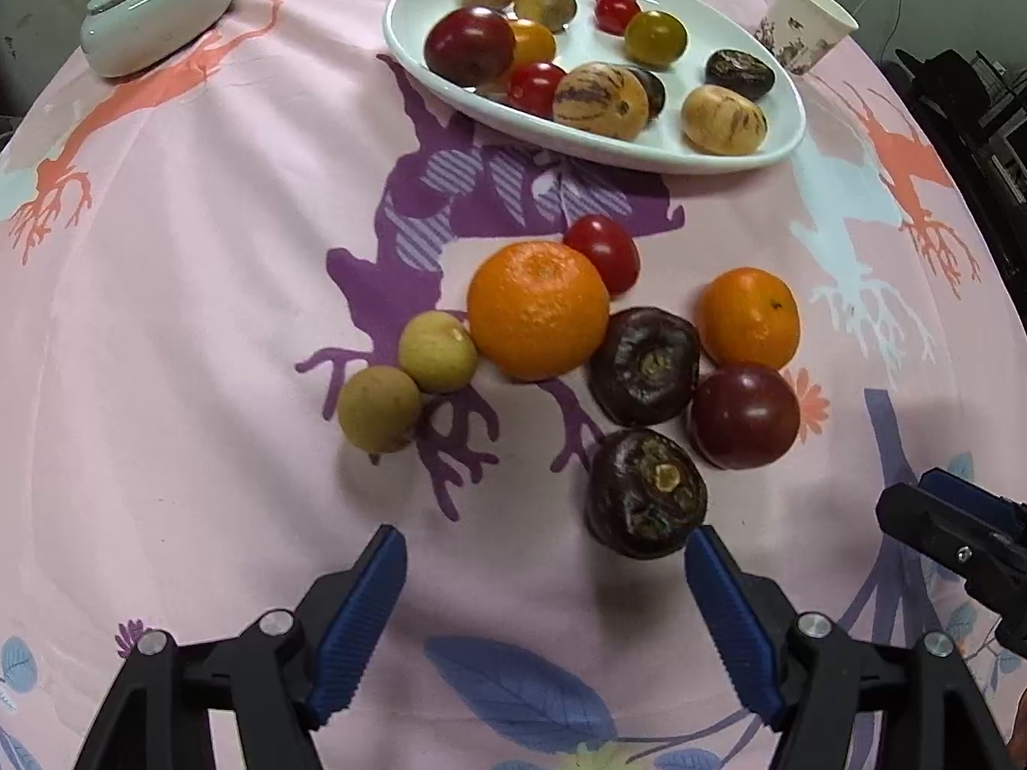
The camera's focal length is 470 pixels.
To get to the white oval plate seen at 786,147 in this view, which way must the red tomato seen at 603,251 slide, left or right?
Right
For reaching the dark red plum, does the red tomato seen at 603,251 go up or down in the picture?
Down
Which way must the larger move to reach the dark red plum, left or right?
Right
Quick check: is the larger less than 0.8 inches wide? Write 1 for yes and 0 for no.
0
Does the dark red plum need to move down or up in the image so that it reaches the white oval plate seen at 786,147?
Up
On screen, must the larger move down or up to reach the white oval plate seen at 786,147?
Up
